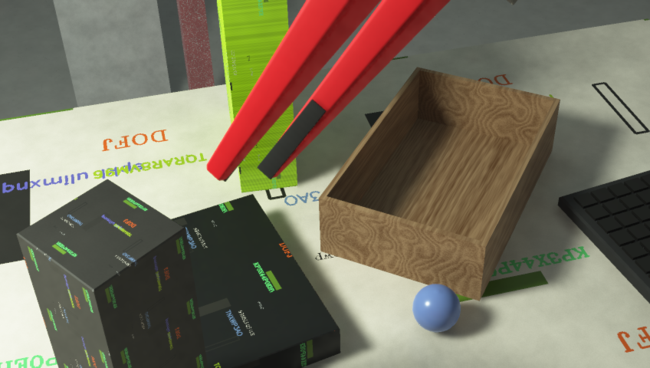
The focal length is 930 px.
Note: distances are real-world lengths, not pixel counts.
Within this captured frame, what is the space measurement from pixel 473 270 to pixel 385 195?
0.157 metres

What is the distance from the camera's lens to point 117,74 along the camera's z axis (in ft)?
8.047

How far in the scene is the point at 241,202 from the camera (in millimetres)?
869

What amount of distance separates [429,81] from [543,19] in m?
2.037

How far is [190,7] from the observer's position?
214.4 cm

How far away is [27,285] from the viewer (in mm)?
833

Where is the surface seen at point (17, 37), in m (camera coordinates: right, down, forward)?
(-0.957, -0.457, 2.891)

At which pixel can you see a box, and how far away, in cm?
(254, 292), 77.7 cm

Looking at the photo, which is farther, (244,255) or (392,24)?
(244,255)

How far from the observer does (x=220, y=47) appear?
280.9cm

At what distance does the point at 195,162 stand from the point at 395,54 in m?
0.620

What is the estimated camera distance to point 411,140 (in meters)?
0.983

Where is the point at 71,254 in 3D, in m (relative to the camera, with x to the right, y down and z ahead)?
(-0.145, 0.041, 0.533)

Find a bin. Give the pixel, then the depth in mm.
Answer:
(440, 181), 929 mm

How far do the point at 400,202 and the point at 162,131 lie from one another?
282 millimetres

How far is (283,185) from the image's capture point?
929mm

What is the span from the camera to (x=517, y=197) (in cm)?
84.6

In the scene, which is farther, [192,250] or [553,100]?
[553,100]

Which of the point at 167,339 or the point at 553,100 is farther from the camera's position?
the point at 553,100
